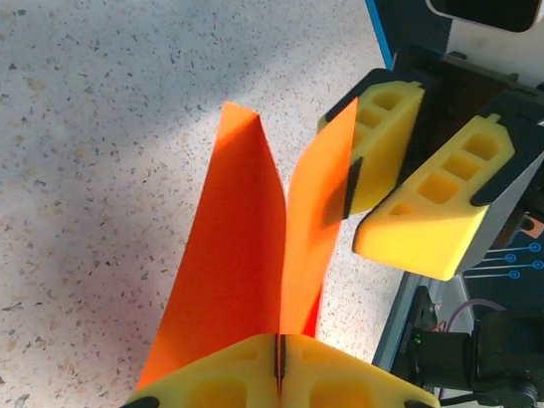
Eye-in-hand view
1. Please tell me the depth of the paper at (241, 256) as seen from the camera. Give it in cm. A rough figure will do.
13 cm.
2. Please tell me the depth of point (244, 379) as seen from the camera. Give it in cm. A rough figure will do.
7 cm.
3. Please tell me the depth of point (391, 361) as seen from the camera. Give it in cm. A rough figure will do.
42 cm.
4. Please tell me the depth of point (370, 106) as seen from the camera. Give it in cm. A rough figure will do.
15 cm.
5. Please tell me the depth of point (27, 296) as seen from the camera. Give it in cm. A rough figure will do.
15 cm.
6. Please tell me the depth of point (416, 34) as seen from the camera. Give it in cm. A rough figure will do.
59 cm.
